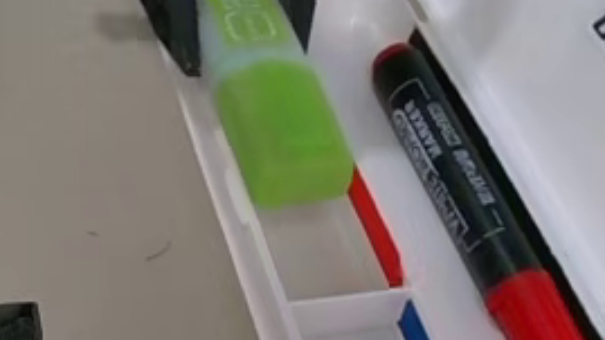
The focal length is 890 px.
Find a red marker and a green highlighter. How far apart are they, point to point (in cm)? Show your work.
Red marker: at (522, 298), depth ~ 23.9 cm
Green highlighter: at (277, 120), depth ~ 21.8 cm
Gap in the image plane ~ 8.0 cm
Depth gap = 23.9 - 21.8 = 2.1 cm
Distance = sqrt(gap in the image plane**2 + depth gap**2) = sqrt(8.0**2 + 2.1**2) = 8.3 cm
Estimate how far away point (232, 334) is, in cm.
23.0
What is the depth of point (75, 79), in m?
0.27
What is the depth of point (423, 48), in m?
0.29
